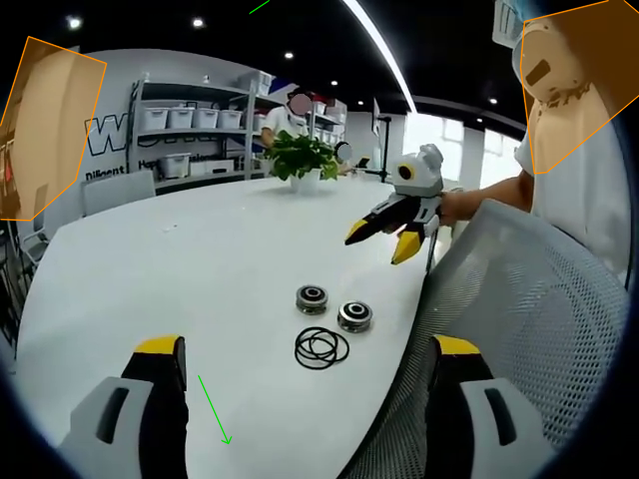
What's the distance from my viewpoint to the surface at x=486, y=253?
8.5 in
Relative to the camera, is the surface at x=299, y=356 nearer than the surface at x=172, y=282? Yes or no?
yes
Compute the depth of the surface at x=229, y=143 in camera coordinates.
98.6 in
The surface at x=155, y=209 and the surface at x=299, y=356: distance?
32.3 in
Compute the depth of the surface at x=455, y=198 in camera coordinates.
12.3 in
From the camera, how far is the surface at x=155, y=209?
25.9 in
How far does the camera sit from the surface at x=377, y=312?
10.5 in
